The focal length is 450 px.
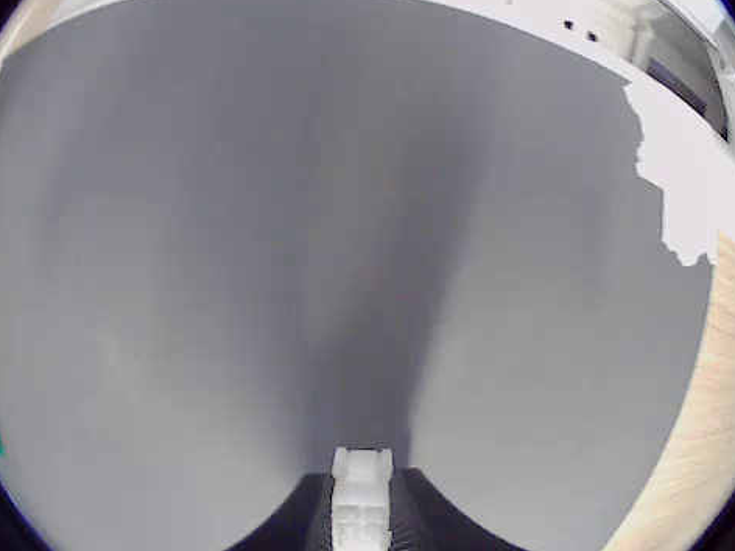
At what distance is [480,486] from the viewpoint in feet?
0.28

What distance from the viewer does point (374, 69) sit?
85 millimetres

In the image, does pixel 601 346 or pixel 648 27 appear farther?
pixel 648 27

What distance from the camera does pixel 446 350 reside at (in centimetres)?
8.6

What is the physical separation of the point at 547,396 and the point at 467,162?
53 mm

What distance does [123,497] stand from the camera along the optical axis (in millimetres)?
88

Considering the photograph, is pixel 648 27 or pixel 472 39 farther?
pixel 648 27

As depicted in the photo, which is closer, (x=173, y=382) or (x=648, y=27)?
(x=173, y=382)

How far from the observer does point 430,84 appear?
8.5 centimetres

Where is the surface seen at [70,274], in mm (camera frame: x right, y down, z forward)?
(-78, 1, 86)

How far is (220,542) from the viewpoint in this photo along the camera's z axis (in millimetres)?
88

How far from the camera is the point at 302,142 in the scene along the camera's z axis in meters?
0.09

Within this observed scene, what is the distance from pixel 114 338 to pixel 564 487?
0.388 ft

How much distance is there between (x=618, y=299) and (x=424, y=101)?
63mm

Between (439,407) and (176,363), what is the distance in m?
0.06

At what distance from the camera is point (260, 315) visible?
0.283ft

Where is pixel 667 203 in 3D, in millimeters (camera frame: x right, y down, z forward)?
(78, -17, 85)

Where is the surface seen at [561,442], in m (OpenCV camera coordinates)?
(0.045, 0.041, 0.086)

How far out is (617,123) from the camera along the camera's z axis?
85 mm

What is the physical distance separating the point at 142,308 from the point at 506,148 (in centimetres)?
8.7
